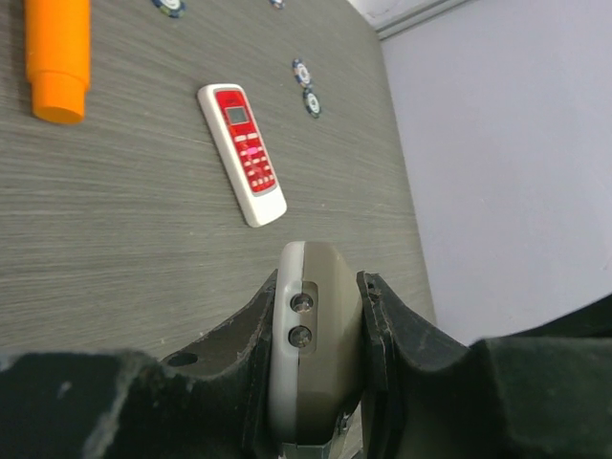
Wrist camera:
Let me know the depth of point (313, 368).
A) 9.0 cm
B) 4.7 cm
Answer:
A
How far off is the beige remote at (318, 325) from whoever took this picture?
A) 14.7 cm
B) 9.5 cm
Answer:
B
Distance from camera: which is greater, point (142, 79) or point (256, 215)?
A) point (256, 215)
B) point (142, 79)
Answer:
A
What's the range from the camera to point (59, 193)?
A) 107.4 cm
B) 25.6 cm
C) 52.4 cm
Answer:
B
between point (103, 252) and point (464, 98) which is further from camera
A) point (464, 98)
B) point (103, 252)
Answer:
A
